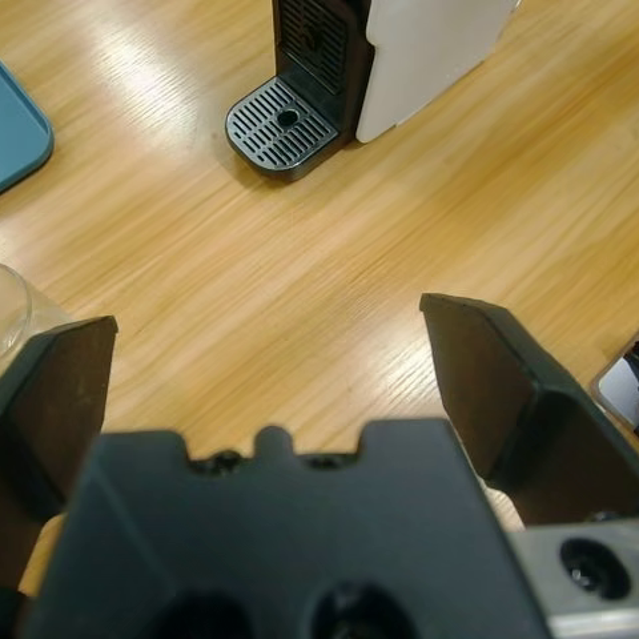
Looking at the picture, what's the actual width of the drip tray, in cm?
9
